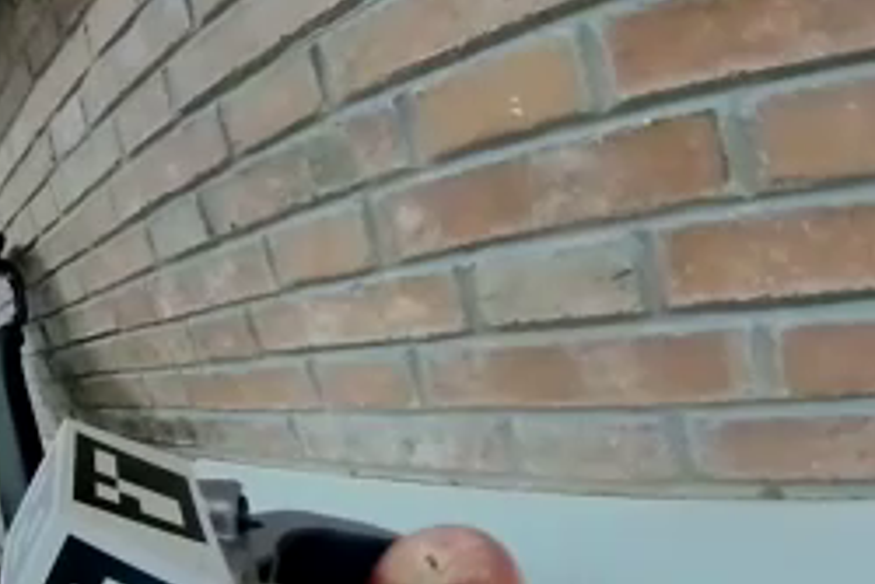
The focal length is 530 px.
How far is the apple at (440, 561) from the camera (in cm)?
25.9
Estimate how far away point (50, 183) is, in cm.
56.7
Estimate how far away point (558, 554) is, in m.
0.33
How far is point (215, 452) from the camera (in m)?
0.61
